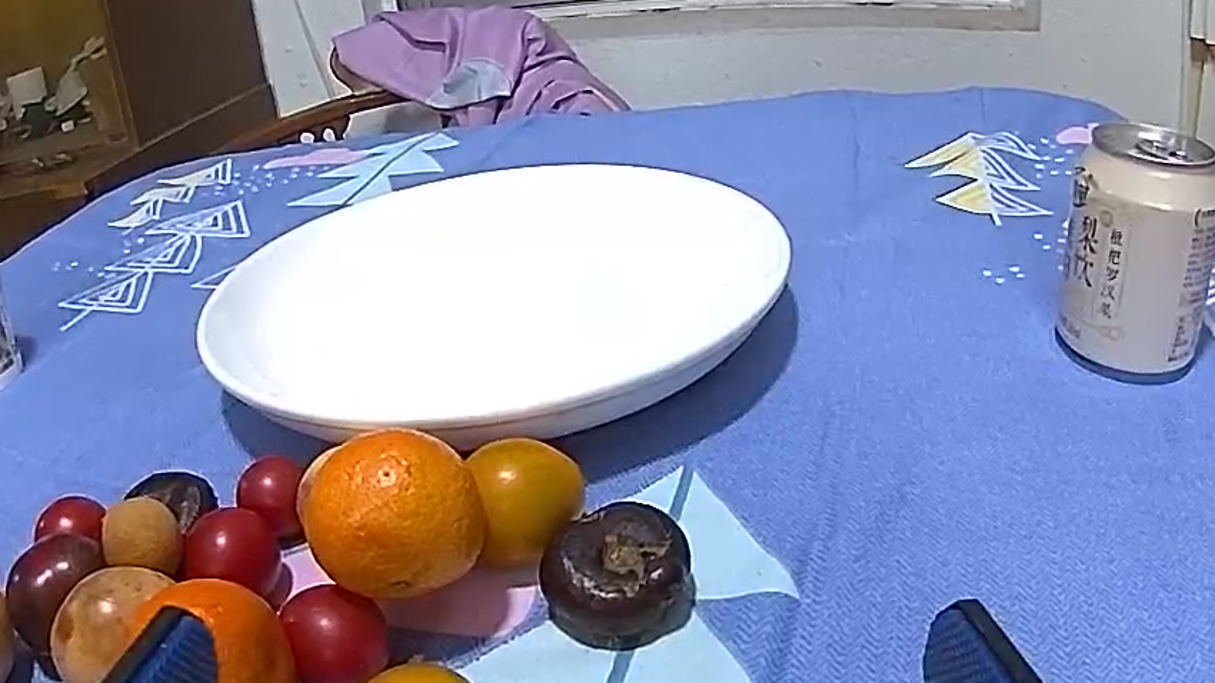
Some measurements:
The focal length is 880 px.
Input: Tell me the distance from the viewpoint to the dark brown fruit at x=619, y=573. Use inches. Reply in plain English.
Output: In this image, the depth of the dark brown fruit at x=619, y=573 is roughly 9 inches.
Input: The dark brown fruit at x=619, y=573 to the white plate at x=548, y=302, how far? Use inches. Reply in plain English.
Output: The dark brown fruit at x=619, y=573 and the white plate at x=548, y=302 sit about 8 inches from each other.
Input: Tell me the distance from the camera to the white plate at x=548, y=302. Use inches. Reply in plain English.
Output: The camera sees the white plate at x=548, y=302 at a depth of 16 inches.
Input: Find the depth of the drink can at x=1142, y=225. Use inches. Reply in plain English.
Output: The distance between the lens and the drink can at x=1142, y=225 is 11 inches.
